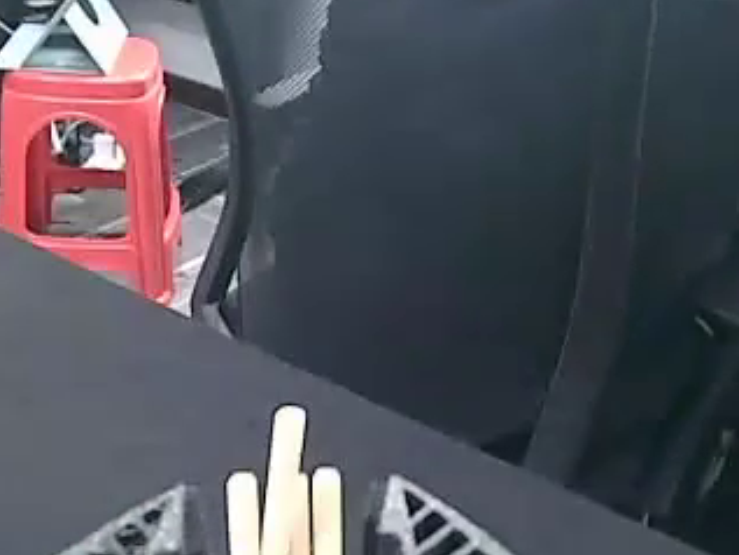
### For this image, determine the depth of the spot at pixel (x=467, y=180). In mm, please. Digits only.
755

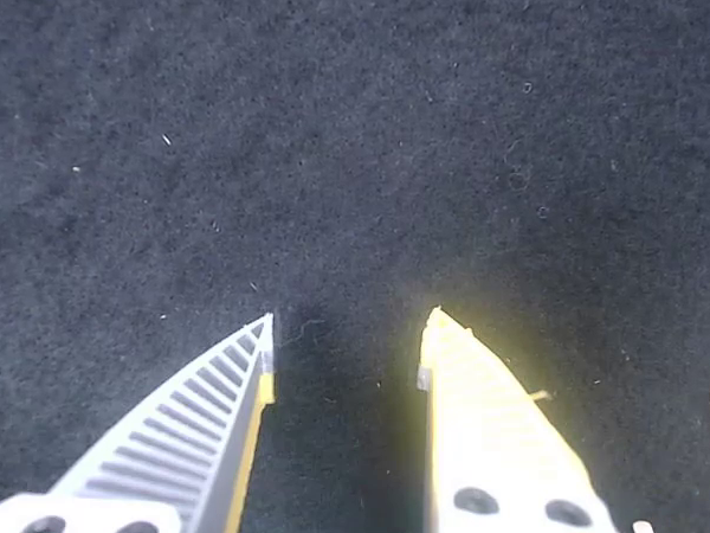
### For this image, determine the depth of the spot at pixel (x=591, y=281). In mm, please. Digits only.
144

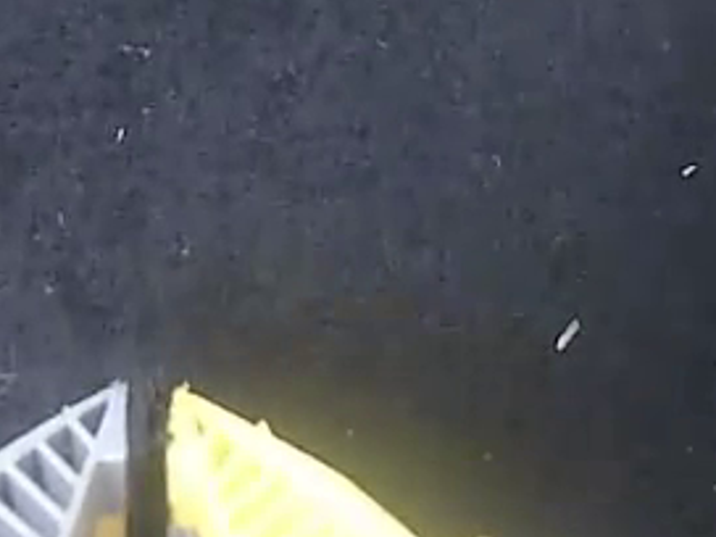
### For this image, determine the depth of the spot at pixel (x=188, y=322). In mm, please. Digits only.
152

